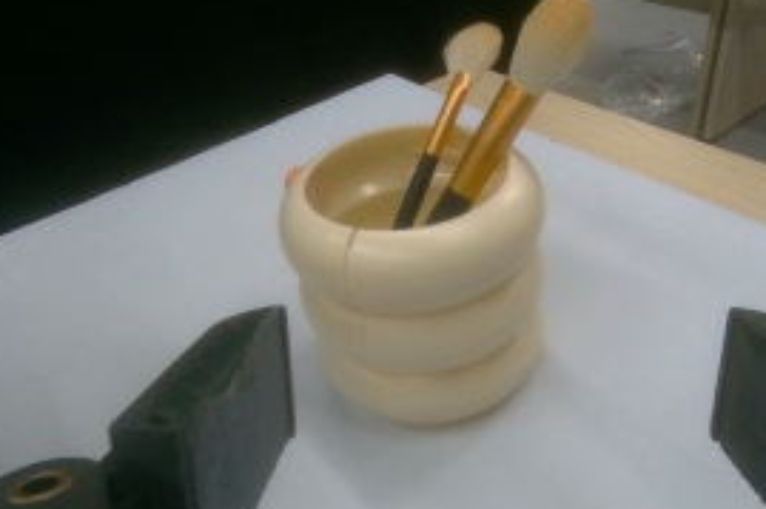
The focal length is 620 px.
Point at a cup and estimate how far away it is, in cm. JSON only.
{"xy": [420, 294], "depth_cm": 21.1}
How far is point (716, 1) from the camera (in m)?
1.466
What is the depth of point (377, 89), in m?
0.532
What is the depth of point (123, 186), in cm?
44.7
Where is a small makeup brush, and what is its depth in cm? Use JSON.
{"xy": [474, 46], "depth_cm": 24.5}
